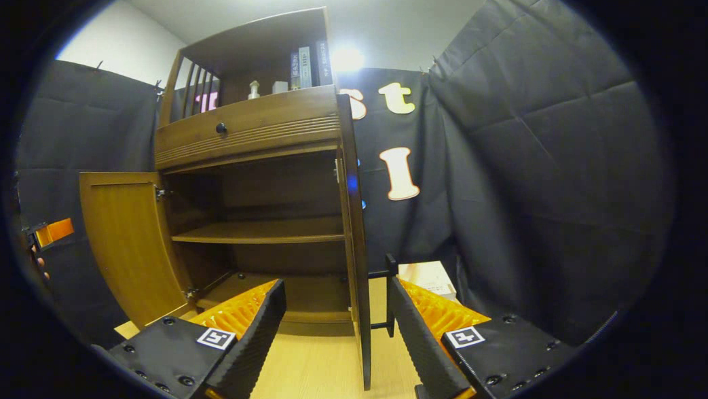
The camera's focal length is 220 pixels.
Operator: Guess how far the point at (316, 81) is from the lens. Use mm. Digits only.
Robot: 488
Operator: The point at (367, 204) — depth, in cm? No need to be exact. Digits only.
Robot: 105
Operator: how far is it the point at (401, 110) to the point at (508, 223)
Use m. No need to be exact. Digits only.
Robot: 0.84
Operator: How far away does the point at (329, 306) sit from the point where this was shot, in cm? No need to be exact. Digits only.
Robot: 51
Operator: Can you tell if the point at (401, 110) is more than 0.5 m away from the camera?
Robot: yep
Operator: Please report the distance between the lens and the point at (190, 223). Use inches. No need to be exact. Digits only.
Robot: 20
